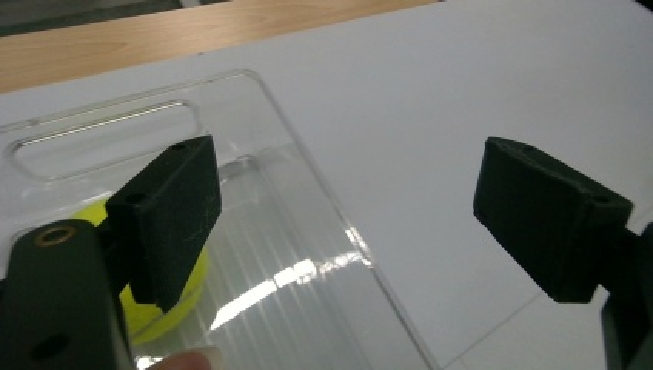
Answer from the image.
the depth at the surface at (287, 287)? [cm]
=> 19.8
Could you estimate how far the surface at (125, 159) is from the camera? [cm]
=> 22.5
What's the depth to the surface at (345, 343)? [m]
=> 0.187
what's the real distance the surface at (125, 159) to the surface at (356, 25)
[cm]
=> 25.7
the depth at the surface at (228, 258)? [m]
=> 0.203
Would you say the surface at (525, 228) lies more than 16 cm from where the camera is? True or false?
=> False.
